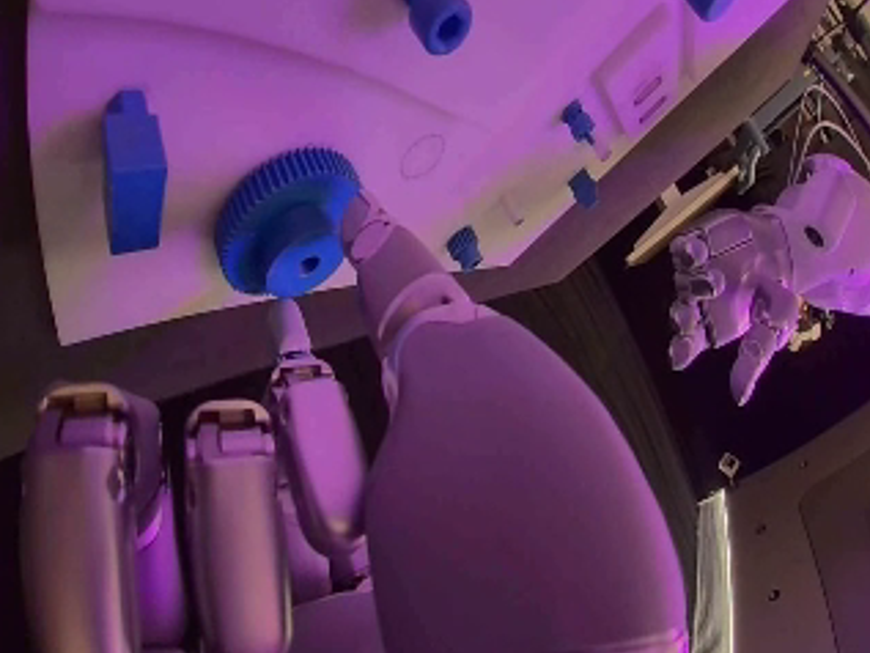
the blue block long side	3.1 centimeters
